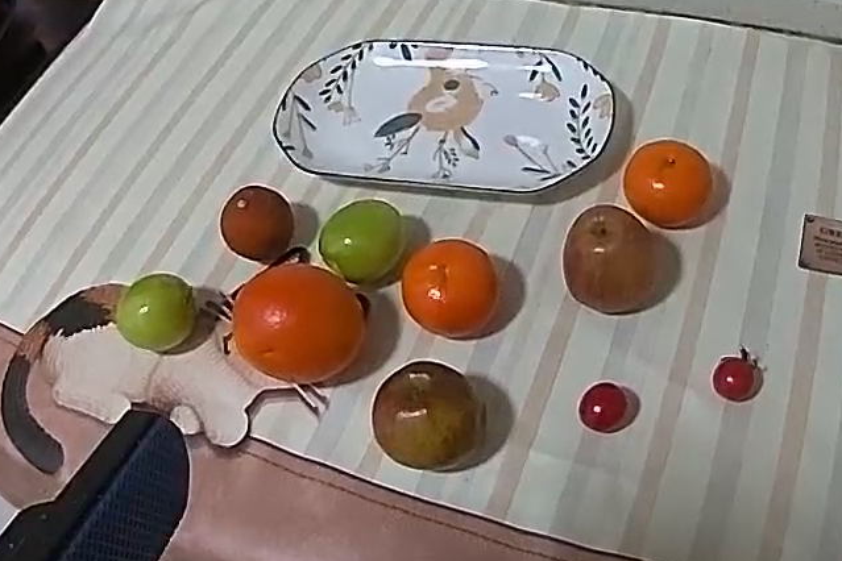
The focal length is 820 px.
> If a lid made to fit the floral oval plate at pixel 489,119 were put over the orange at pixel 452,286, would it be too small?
No
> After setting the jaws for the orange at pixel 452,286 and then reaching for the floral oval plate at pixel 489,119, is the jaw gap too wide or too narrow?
Too narrow
